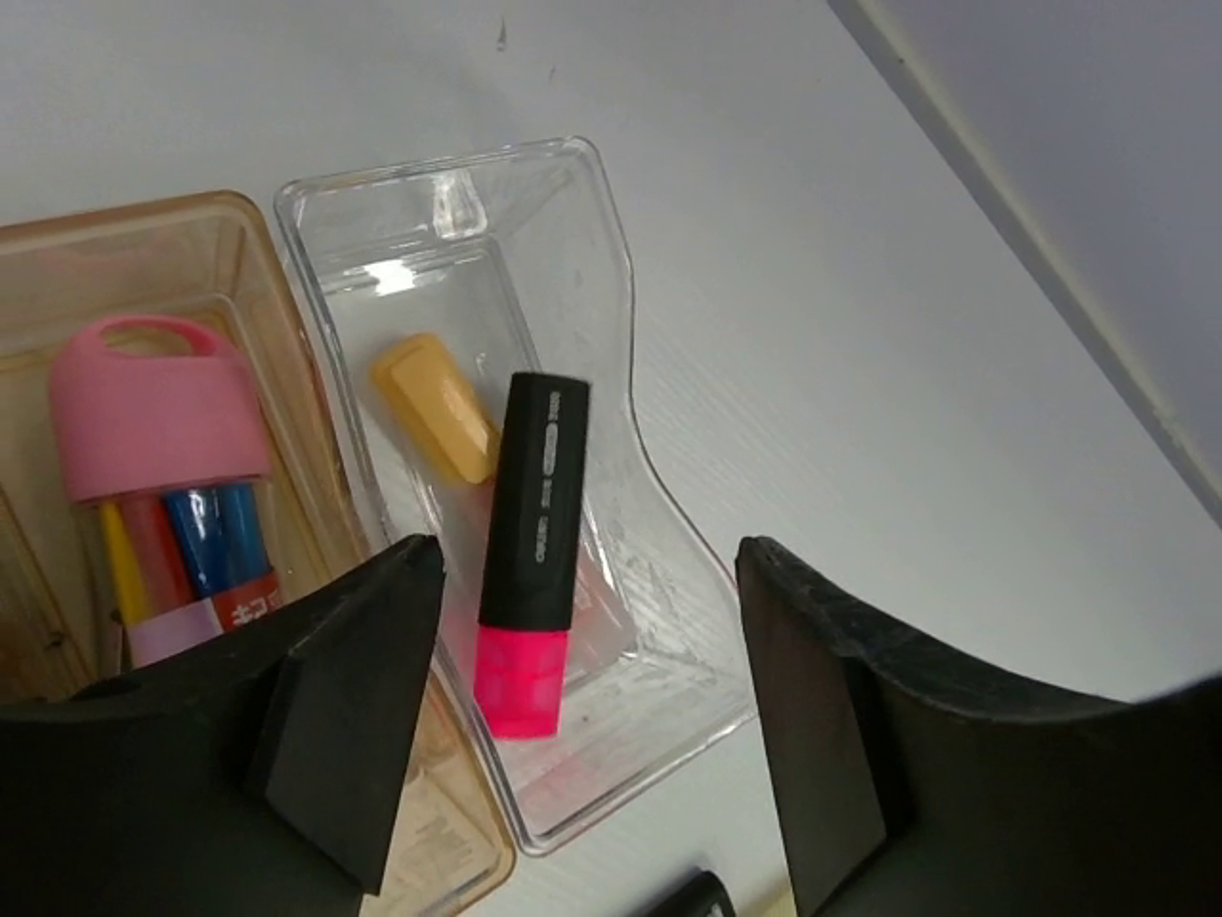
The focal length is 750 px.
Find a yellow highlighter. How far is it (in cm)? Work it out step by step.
Position in the image: (128, 591)
Edge pixels: (106, 501), (137, 623)
Apparent size = sqrt((137 - 106)^2 + (623 - 501)^2) = 126 px
Real size ≈ 2.7 cm
Distance = focal length * real size / apparent size = 750 * 2.7 / 126 = 16.1 cm
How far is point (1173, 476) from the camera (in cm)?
44.4
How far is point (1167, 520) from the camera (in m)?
0.436
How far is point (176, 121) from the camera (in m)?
0.198
